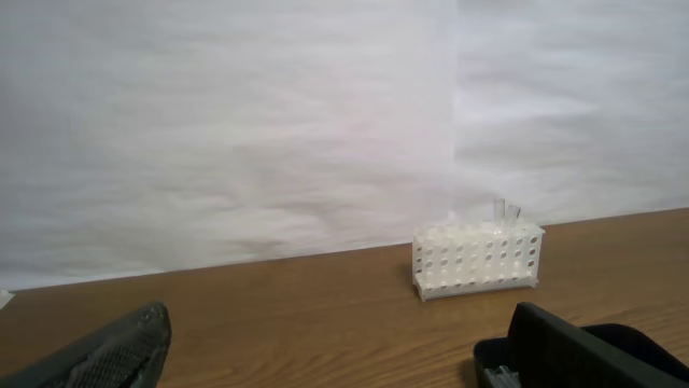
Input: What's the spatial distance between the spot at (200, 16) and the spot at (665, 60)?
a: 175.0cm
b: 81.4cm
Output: b
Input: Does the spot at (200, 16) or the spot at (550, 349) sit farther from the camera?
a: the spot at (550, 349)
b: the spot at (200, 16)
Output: b
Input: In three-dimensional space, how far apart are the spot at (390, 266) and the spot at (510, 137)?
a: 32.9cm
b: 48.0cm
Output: a
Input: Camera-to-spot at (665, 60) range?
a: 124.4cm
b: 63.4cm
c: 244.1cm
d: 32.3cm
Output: b
